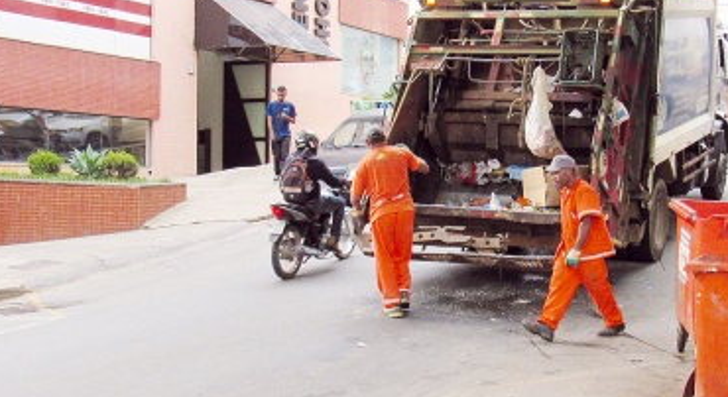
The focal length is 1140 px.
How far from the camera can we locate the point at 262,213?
1678 cm

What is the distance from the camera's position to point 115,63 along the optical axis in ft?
65.8

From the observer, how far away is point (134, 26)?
67.4ft

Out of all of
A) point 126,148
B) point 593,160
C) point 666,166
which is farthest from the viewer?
point 126,148

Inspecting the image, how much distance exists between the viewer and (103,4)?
19904 mm

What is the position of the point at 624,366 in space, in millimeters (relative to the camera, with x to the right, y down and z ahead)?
(1766, 1145, 7584)

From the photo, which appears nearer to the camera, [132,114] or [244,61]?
[132,114]

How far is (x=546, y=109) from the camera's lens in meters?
9.59

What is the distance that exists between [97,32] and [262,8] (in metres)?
4.52

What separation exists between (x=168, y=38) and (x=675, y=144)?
40.0 ft

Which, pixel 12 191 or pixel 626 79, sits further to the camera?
pixel 12 191

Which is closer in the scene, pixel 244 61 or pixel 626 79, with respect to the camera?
pixel 626 79

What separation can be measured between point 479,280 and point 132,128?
11.3 metres

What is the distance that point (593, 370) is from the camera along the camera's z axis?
24.5 feet

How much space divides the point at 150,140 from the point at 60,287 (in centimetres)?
910

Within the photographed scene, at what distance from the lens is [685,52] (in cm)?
1209

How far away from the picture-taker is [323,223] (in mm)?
11650

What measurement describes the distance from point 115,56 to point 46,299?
950 cm

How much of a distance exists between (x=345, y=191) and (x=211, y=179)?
29.1 feet

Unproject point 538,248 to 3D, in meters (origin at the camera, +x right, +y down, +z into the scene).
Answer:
(1.48, 0.43, 9.59)

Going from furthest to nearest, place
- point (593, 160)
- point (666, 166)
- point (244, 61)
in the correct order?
point (244, 61)
point (666, 166)
point (593, 160)

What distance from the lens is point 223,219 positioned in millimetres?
16437

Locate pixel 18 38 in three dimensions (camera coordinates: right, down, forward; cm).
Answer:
(-531, -249, 1844)
